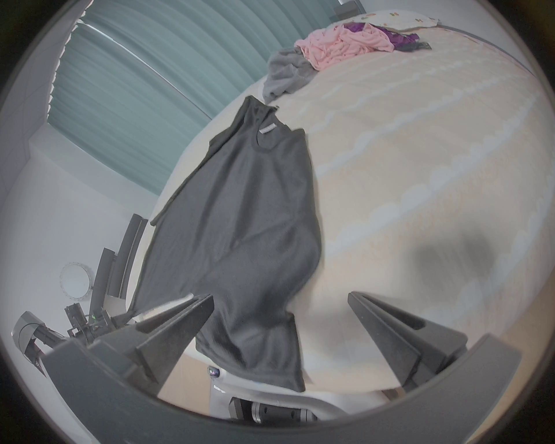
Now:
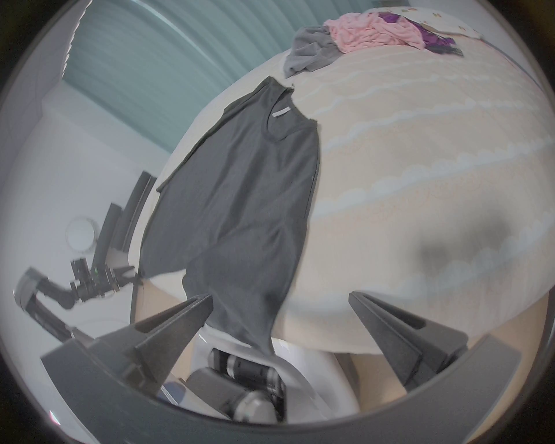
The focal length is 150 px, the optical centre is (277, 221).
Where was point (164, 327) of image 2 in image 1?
on the gripper
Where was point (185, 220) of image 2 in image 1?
[183, 264]
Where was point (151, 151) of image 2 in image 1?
[141, 191]
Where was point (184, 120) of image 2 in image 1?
[170, 159]
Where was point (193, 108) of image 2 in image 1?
[178, 146]
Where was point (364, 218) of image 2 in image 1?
[404, 234]
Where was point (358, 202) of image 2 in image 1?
[392, 217]
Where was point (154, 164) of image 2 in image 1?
[144, 207]
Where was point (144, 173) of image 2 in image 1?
[135, 215]
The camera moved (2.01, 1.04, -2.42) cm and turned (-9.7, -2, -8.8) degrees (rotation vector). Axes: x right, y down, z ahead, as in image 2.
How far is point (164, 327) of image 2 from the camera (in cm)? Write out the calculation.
Match in image 1: it moves with the camera, so can't triangulate
Depth ≈ 4.6 cm
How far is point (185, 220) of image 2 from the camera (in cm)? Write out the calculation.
Match in image 1: (183, 264)
Lens distortion: too large to triangulate
Depth ≈ 26.6 cm
